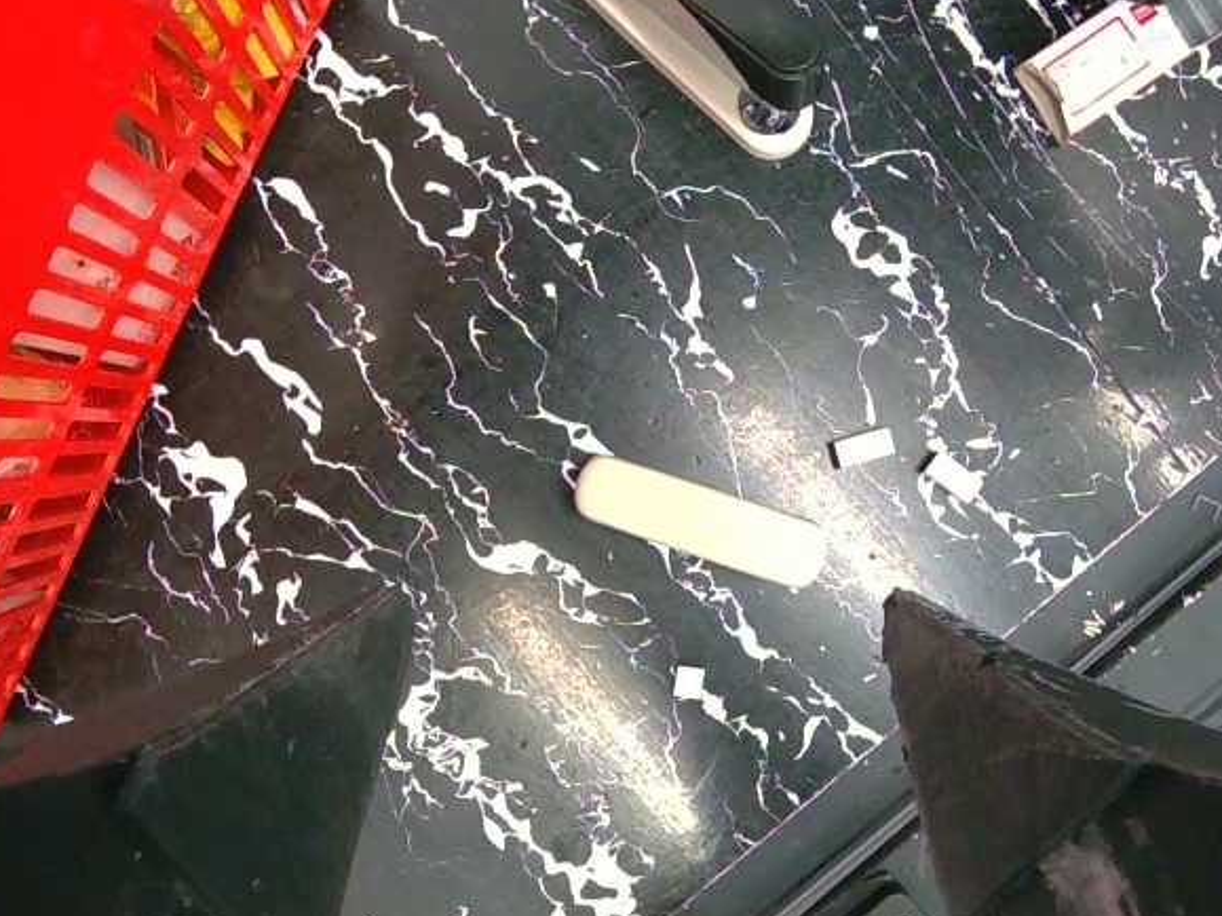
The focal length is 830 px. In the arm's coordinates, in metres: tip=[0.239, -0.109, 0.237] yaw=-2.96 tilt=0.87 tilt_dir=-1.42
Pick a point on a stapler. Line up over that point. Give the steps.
Stapler: at (735, 45)
Where the gripper would land: (626, 543)
Offset right in the picture ≈ 0.039 m
Offset up in the picture ≈ 0.198 m
Picture right, in the arm's axes = (cos(yaw), sin(yaw)) = (cos(-2.96), sin(-2.96)) = (-0.984, -0.181)
Picture up, in the arm's axes = (-sin(yaw), cos(yaw)) = (0.181, -0.984)
Move = offset right · picture right + offset up · picture up = 0.039 · (-0.984, -0.181) + 0.198 · (0.181, -0.984) = (-0.003, -0.202) m
New position = tip + move = (0.239, -0.109) + (-0.003, -0.202) = (0.236, -0.311) m
Distance to move = √((-0.003)² + (-0.202)²) = 0.202 m
Lined up already (within 0.02 m)? 0.202 ≥ 0.02, so no
